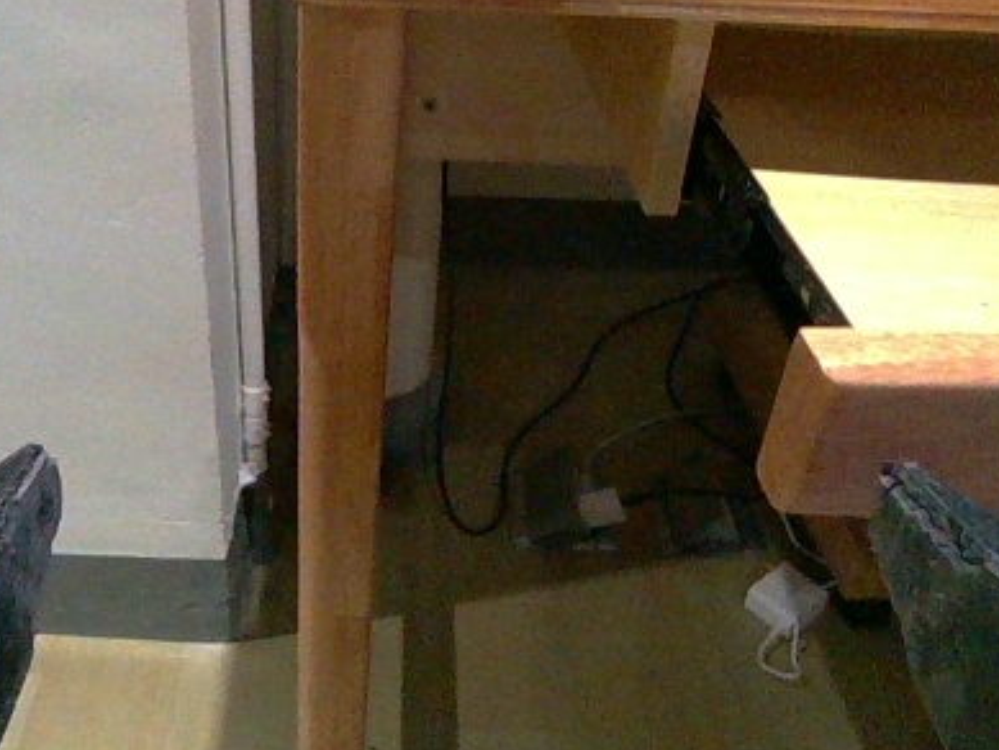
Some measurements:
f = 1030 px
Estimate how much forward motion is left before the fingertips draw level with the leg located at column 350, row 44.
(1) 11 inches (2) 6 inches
1
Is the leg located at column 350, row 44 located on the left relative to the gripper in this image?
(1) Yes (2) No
1
